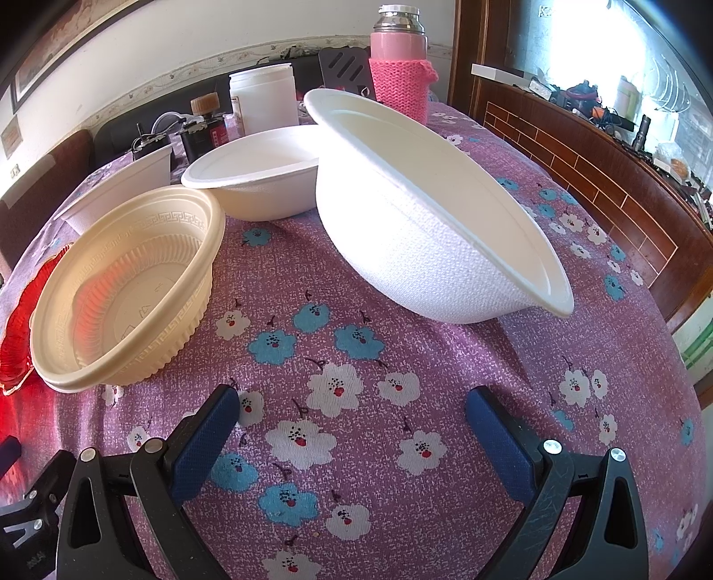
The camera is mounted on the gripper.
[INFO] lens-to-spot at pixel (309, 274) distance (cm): 15.7
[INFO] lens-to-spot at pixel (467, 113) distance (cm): 108.6
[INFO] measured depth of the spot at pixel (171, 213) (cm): 14.1
